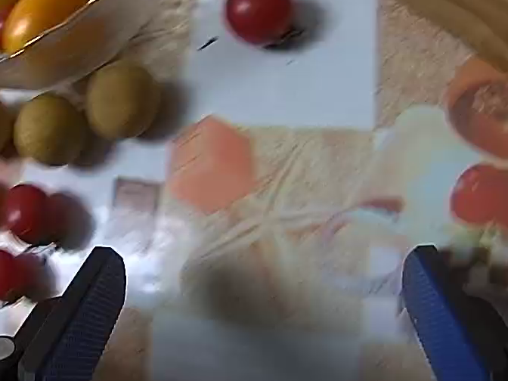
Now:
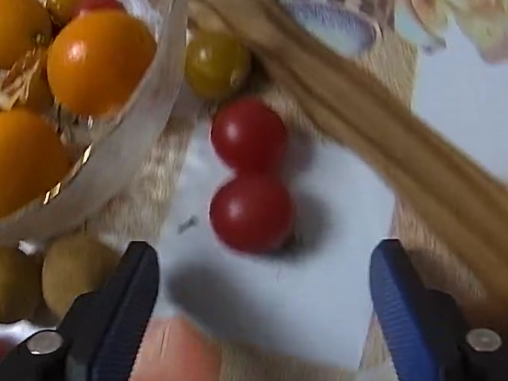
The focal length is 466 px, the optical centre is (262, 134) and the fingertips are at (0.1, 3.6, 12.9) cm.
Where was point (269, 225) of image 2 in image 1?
[273, 15]
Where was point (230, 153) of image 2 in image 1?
out of view
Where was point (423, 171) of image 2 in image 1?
out of view
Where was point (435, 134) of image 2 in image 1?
out of view
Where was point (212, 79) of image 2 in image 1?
out of view
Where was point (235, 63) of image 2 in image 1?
out of view
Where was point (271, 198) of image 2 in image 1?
out of view
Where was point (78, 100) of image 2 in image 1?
out of view
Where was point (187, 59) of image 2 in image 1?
out of view
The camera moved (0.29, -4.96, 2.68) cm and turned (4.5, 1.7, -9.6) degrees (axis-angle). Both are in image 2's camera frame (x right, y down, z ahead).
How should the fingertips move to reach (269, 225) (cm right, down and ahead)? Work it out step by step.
Same point in image 1: (273, 15)
Lens distortion: small
With the camera's turn undone = (273, 15) rotated by (-4.5, -1.7, 9.6) degrees = (275, 55)
Parallax in y = 55 - 225 = -170 px
Pixels from centre = 55 - 134 = -79 px
Depth = (focal length · move down - pixels from centre · move ahead) / parallax = (466 · (-4.96) - (-79) · 2.68) / (-170) = (-2311.36 - (-211.72)) / (-170) = -2099.64 / (-170) = 12.4 cm
Right of the camera = (x - centre x) · depth / focal length = (269 - 262) · 12.4 / 466 = 0.2 cm
Down from the camera = (y - centre y) · depth / focal length = (225 - 134) · 12.4 / 466 = 2.4 cm
From the fingertips = (right, down, depth) - fingertips = (0.2, 2.4, 12.4) - (0.1, 3.6, 12.9) = (0.1, -1.2, -0.5) cm
Would the fingertips close on that exact spot? maybe
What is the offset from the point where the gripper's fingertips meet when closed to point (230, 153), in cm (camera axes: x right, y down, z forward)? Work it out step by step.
Same point in image 1: out of view, so can't triangulate
Depth by eye ≈ 12.9 cm
Right of the camera = (x - centre x) · depth / focal length = (230 - 262) · 12.9 / 466 = -0.9 cm
Down from the camera = (y - centre y) · depth / focal length = (153 - 134) · 12.9 / 466 = 0.5 cm
From the fingertips = (right, down, depth) - fingertips = (-0.9, 0.5, 12.9) - (0.1, 3.6, 12.9) = (-1.0, -3.1, 0.0) cm
Would the fingertips close on that exact spot? no
